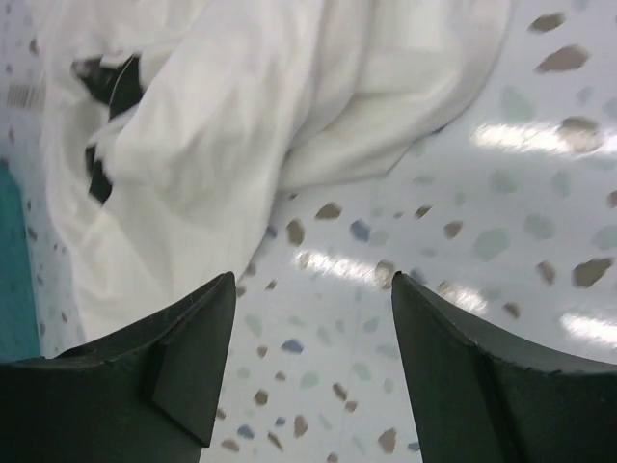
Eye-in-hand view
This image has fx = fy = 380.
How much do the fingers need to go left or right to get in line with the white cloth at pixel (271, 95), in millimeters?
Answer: 23 millimeters to the left to line up with the white cloth at pixel (271, 95).
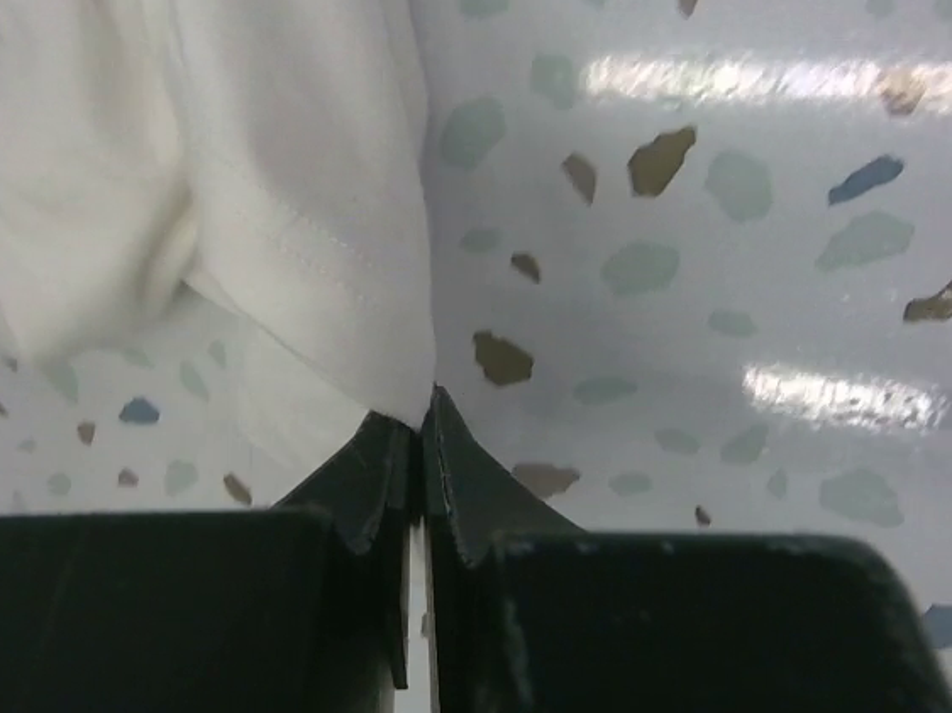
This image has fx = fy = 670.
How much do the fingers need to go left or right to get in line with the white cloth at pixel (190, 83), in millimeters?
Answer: 44 millimeters to the left to line up with the white cloth at pixel (190, 83).
